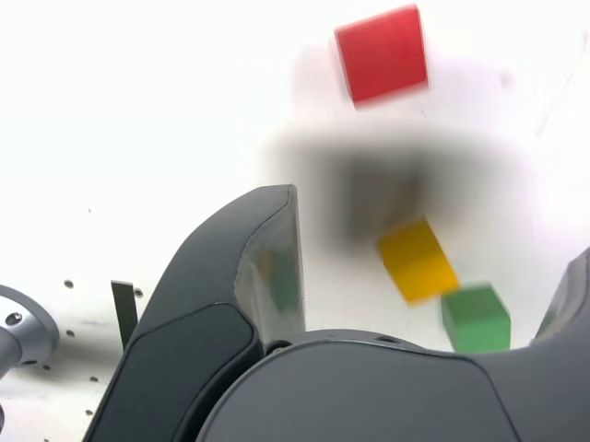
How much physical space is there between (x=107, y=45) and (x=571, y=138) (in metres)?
0.31

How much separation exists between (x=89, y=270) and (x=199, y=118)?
0.18 m

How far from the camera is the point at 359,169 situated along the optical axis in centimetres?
25.5

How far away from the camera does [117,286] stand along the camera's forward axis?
1.062ft

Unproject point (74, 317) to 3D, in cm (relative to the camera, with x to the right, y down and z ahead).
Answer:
(-21.2, 9.3, 34.6)

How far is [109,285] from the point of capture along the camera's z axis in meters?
0.32

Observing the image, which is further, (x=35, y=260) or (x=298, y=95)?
(x=35, y=260)

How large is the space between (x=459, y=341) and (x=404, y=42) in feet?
0.72

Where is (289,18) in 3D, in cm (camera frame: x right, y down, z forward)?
(-0.1, -12.0, 21.1)

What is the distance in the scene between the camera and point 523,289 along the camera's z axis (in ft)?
0.98

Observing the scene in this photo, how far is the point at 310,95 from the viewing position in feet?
0.76

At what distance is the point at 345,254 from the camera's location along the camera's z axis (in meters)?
0.29

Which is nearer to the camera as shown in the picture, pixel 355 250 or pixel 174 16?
pixel 174 16

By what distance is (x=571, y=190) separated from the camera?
0.25 meters

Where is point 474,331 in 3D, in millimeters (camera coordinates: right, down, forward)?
(138, 84, 271)

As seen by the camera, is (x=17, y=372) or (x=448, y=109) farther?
(x=17, y=372)

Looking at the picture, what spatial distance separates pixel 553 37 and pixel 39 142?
34.4cm

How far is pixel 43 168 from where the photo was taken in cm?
26.9

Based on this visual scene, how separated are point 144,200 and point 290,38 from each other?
0.526ft

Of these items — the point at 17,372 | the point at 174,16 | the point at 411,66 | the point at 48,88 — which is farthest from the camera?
the point at 17,372

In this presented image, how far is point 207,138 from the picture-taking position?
25.1 centimetres

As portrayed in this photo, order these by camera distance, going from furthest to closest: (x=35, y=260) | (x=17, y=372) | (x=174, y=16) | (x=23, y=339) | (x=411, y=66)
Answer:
1. (x=17, y=372)
2. (x=23, y=339)
3. (x=35, y=260)
4. (x=174, y=16)
5. (x=411, y=66)

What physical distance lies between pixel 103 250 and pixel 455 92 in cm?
29.5
